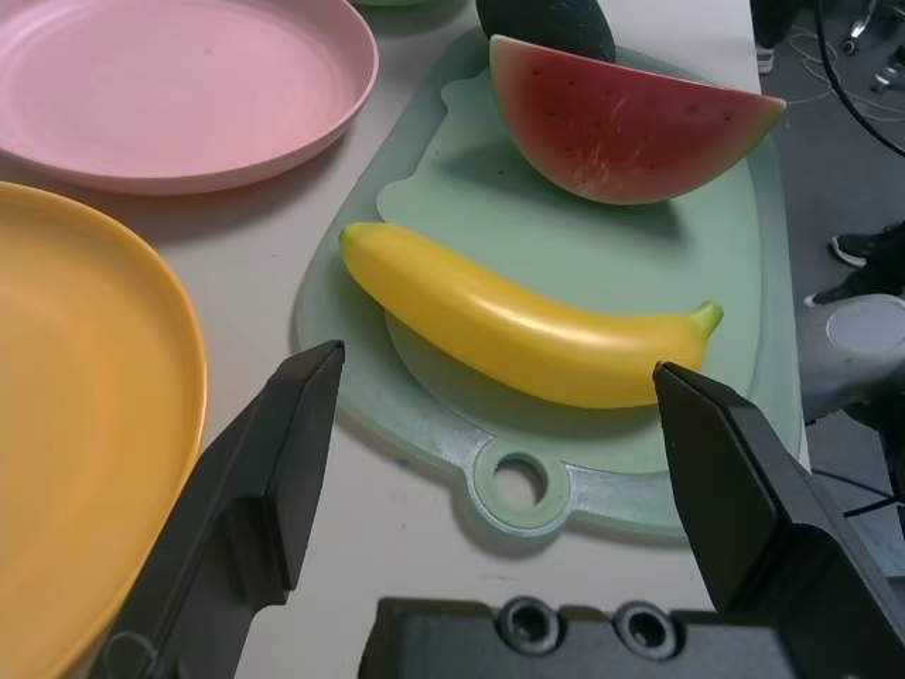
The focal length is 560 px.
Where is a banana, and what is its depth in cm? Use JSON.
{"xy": [567, 354], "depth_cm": 20.4}
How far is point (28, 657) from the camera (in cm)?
14.8
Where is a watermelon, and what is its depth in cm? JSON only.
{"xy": [620, 135], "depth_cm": 27.3}
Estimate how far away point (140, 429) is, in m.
0.188
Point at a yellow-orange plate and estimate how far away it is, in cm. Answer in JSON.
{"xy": [102, 347], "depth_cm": 20.4}
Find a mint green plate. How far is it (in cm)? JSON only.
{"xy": [686, 251], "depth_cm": 28.8}
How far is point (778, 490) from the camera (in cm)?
8.2
